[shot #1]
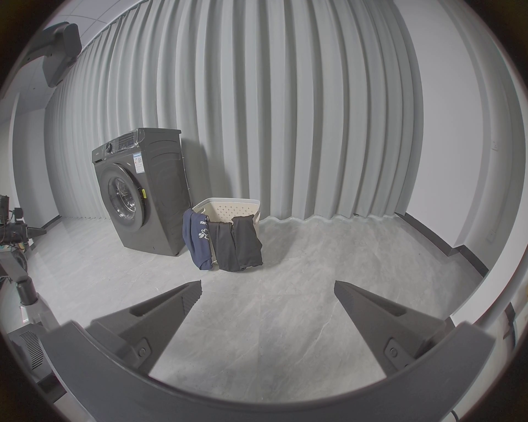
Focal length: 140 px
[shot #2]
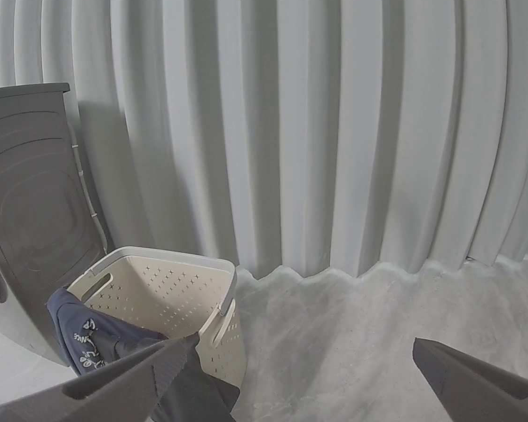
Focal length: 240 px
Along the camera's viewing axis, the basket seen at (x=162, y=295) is 0.665 m out.
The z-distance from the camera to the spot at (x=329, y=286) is 0.931 m.
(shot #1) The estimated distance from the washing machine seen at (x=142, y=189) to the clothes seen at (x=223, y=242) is 0.559 m.
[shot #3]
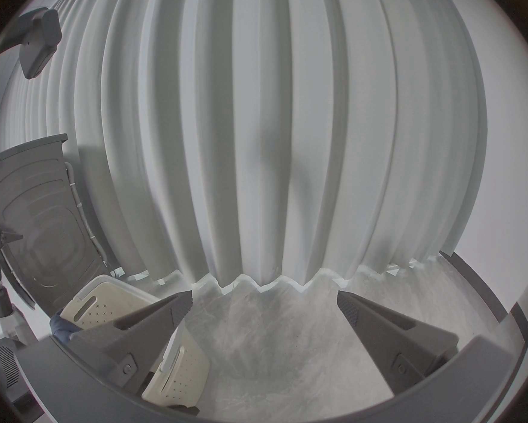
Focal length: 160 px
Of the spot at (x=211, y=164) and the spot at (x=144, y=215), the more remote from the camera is the spot at (x=144, y=215).
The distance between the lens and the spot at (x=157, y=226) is 0.659 m.
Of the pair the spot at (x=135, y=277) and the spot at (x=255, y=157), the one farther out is the spot at (x=135, y=277).
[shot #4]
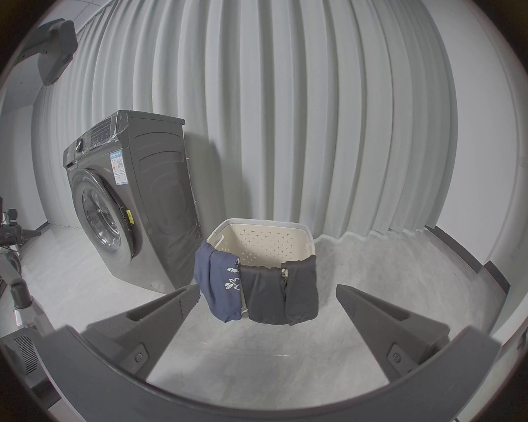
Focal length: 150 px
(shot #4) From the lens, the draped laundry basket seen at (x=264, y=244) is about 0.688 m away.
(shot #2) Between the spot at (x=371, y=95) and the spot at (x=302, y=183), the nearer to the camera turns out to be the spot at (x=371, y=95).
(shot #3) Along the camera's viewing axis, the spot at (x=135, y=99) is 0.430 m out.
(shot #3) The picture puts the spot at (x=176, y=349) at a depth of 0.213 m.
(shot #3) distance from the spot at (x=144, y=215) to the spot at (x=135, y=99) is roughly 0.498 m
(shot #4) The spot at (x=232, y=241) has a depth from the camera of 0.684 m.
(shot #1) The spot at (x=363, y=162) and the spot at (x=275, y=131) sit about 0.780 m from each other.
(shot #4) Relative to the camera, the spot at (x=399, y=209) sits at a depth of 0.976 m.
